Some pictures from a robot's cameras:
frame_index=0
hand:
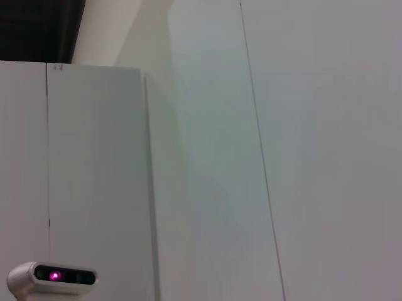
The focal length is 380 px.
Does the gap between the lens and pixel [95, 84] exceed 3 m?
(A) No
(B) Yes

(A) No

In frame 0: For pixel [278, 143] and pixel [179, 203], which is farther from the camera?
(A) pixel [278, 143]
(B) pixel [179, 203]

(B) pixel [179, 203]

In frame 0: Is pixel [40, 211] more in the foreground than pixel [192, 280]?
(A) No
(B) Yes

(A) No

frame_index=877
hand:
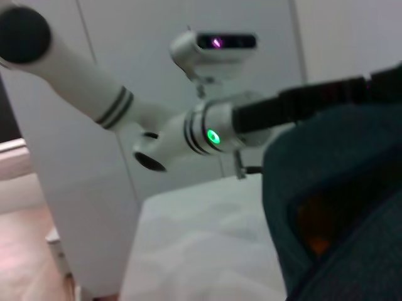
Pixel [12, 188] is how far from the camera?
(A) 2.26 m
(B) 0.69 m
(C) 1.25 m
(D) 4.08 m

(D) 4.08 m

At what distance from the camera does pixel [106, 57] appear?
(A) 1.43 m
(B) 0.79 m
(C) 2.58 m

(A) 1.43 m

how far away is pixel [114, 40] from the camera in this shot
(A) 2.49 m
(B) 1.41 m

(B) 1.41 m

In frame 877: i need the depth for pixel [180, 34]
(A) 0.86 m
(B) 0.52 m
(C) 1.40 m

(C) 1.40 m

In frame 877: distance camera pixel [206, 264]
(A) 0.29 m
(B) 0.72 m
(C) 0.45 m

(C) 0.45 m

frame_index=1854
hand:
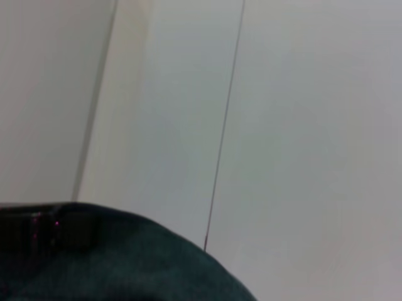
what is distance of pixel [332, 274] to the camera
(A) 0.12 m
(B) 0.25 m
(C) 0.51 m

(C) 0.51 m

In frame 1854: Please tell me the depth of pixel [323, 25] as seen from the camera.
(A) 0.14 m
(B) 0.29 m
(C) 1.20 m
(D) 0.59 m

(D) 0.59 m

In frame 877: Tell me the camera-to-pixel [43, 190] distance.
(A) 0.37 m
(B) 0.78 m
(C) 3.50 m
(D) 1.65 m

(D) 1.65 m

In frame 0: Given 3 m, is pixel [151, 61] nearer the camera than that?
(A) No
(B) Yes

(B) Yes

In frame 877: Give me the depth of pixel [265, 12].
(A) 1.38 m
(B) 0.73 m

(A) 1.38 m

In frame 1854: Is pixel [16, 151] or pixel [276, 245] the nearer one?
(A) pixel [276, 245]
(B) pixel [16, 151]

(A) pixel [276, 245]

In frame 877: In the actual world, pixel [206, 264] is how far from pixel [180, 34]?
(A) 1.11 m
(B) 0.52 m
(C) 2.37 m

(A) 1.11 m

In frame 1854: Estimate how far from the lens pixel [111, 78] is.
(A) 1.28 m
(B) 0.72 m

(A) 1.28 m

